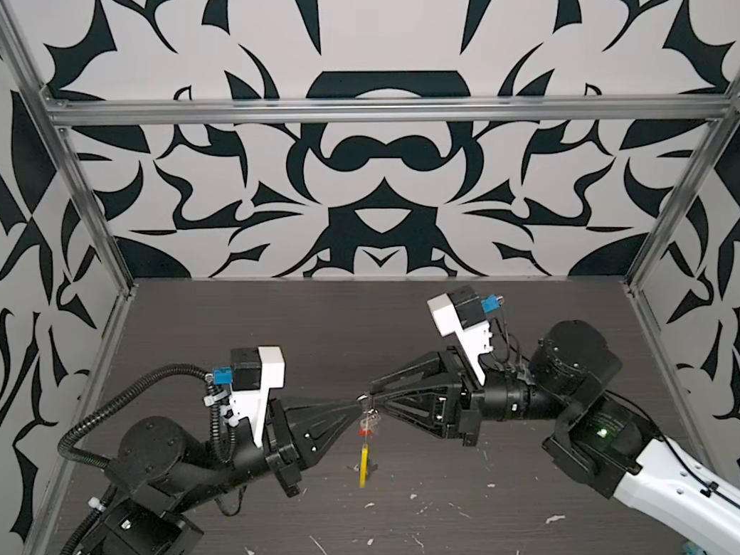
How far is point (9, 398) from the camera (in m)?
0.880
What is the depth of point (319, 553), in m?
0.856
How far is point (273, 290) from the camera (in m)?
1.214
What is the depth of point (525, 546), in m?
0.862
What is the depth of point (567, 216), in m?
1.166
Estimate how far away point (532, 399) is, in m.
0.536
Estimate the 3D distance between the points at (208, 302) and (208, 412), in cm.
81.1
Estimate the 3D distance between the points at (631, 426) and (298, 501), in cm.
56.5
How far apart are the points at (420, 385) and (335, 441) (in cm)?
10.7
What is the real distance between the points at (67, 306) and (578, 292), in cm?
108.6
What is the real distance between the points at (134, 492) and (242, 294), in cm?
80.5
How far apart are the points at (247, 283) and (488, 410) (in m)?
0.825
